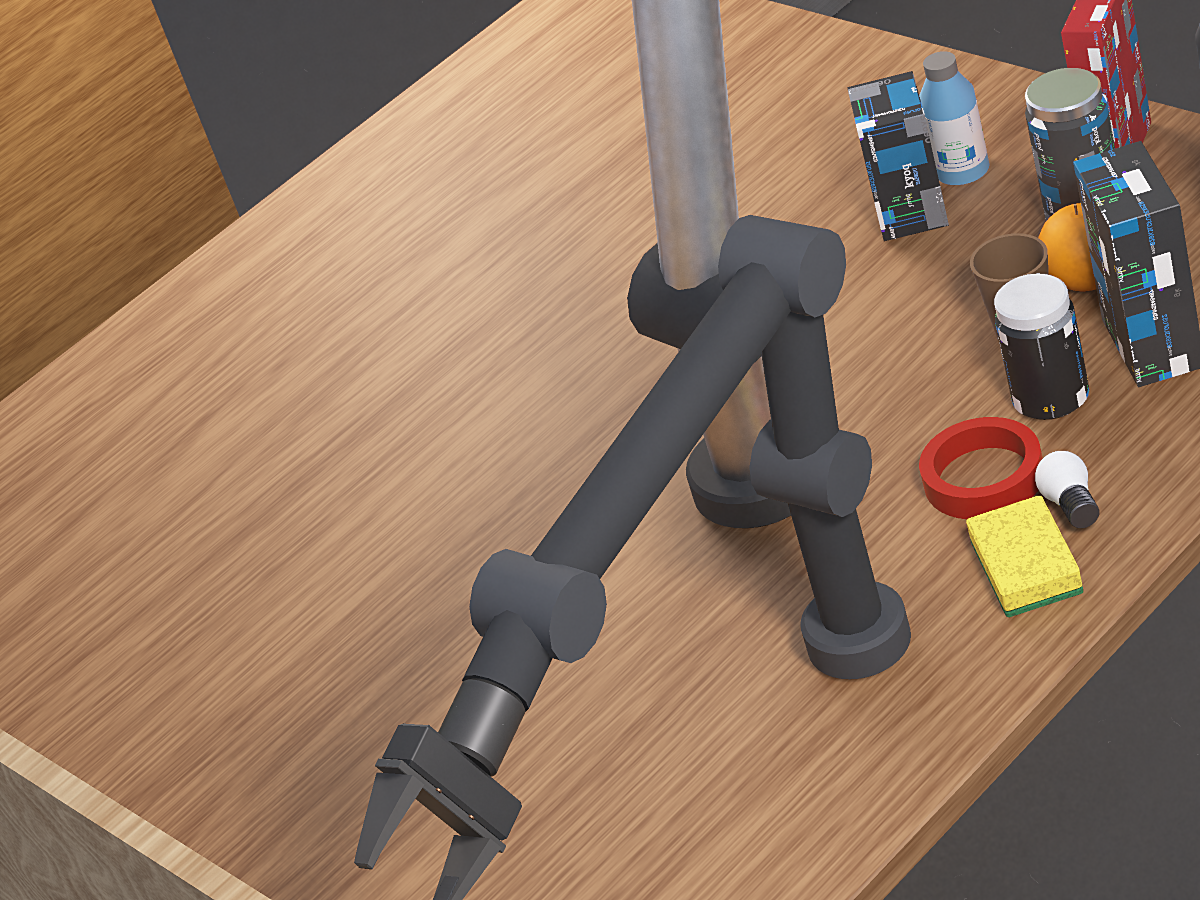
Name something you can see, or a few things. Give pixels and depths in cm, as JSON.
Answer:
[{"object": "sponge", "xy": [1024, 556], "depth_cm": 224.7}, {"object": "bulb", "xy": [1067, 487], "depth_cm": 228.6}]

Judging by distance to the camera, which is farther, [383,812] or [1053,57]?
[1053,57]

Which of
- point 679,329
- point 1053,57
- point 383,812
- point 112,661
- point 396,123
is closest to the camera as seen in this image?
point 383,812

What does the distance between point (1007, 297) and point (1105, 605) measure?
0.287 meters

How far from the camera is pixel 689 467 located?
7.943ft

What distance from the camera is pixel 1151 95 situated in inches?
172.48

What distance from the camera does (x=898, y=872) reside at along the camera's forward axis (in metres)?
2.094

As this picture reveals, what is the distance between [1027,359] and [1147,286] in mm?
113

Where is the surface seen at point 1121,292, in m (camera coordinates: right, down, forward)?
(0.425, -0.128, 2.344)

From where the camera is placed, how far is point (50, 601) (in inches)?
100.82

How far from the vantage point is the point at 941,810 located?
2.110 m

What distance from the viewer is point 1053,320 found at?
2339 millimetres

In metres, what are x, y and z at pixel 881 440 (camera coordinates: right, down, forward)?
(0.239, -0.008, 2.440)

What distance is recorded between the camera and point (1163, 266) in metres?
2.335

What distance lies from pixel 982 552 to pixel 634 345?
488mm

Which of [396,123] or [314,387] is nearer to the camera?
[314,387]

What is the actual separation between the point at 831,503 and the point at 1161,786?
1352mm

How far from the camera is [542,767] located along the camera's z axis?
2243mm
